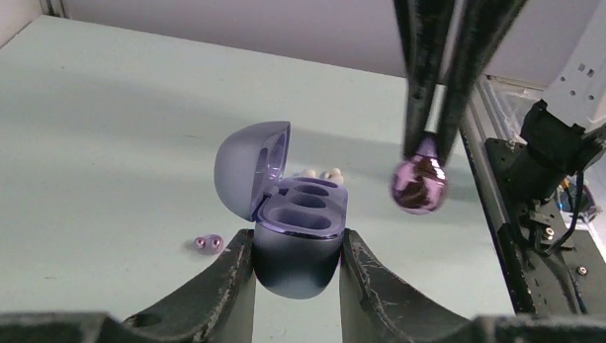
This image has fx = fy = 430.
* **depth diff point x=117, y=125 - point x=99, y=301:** 17.1 cm
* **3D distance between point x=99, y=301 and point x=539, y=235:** 48.8 cm
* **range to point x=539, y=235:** 50.6 cm
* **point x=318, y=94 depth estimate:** 67.6 cm
